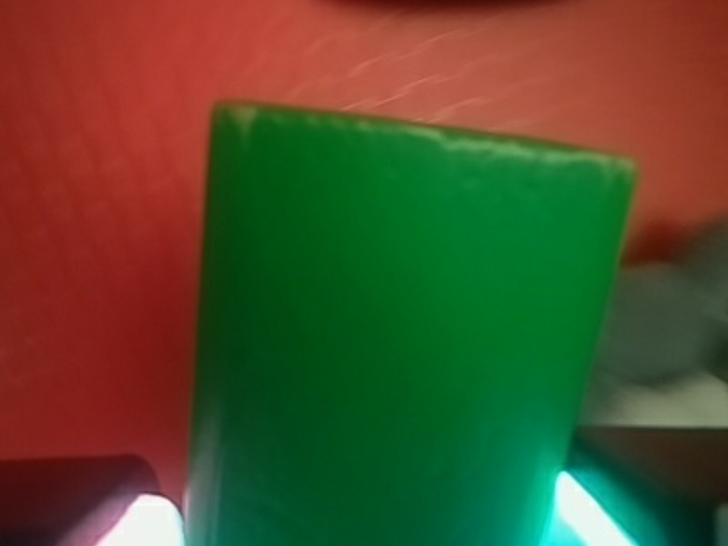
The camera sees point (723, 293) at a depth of 13.8 centimeters.
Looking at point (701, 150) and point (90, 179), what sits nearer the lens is point (90, 179).
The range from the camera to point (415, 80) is 15.1 centimeters.
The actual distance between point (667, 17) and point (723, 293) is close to 7.6 centimeters.
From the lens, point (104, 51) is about 13.9 centimeters away.
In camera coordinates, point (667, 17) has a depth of 15.9 centimeters.
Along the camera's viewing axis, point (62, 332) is 14.7 centimeters out.
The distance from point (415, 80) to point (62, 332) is 11.0 centimeters.
